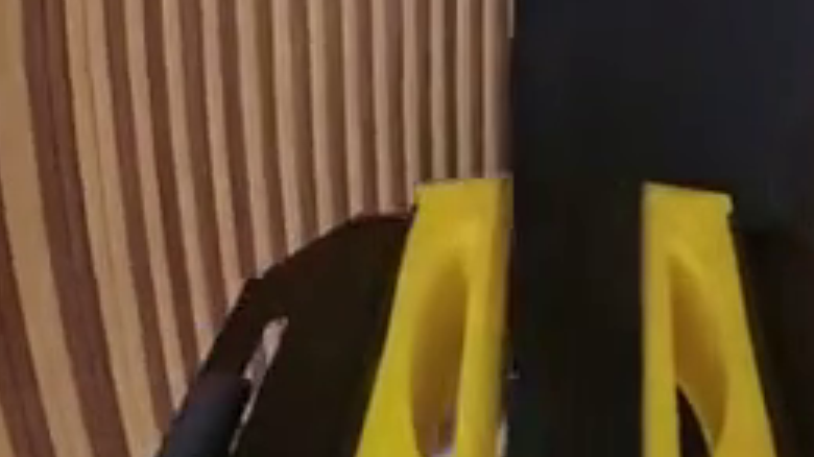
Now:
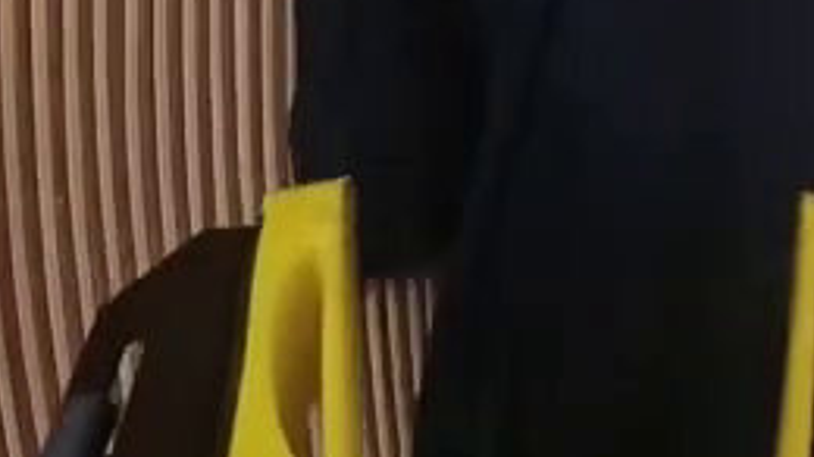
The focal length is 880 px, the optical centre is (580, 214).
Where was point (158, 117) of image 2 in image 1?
out of view
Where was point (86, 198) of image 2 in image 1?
out of view
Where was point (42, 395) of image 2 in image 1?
[260, 143]
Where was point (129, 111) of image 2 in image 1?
out of view
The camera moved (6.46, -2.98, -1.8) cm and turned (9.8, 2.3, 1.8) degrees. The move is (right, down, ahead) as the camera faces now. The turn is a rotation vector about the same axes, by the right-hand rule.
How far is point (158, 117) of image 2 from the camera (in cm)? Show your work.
Match in image 1: out of view, so can't triangulate
Depth ≈ 22.7 cm
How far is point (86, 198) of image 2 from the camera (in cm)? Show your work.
Match in image 1: out of view, so can't triangulate
Depth ≈ 21.5 cm
